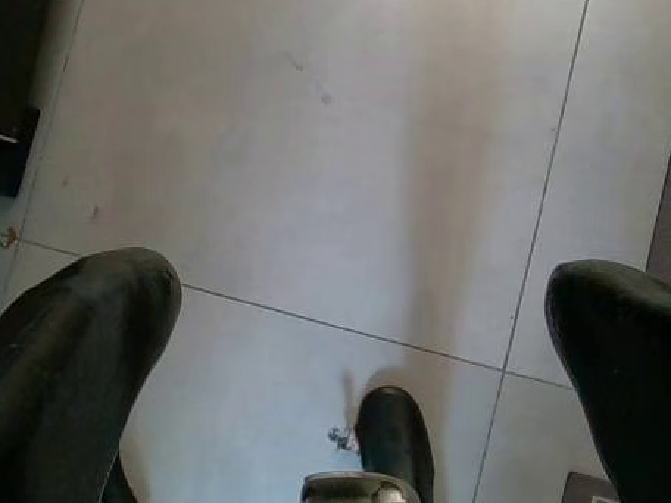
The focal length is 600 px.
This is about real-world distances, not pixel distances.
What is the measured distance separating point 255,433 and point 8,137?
0.437 m

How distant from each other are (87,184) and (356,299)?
1.167 ft

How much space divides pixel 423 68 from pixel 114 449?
0.633 meters

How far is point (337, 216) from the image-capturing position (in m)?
0.669

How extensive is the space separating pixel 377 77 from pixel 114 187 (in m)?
0.341

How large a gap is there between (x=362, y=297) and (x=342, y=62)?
0.270 meters

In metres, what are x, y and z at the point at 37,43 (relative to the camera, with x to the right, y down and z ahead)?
(-0.347, -0.242, 0.658)

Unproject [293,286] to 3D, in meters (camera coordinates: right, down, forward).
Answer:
(-0.048, 0.038, 0.675)

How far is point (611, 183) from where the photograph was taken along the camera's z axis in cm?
63.9

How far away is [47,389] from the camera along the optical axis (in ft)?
0.210

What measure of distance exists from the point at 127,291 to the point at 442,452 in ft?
2.052

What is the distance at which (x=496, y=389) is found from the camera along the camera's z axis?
0.649m

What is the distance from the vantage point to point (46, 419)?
2.53 inches

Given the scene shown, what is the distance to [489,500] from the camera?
0.652 meters

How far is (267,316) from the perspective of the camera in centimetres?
67.8

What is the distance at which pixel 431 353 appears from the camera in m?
0.656

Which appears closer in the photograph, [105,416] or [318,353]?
[105,416]

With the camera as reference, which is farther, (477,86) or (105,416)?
(477,86)

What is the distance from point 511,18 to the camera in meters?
0.653

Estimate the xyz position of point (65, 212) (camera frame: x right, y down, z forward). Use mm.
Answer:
(-333, -48, 713)
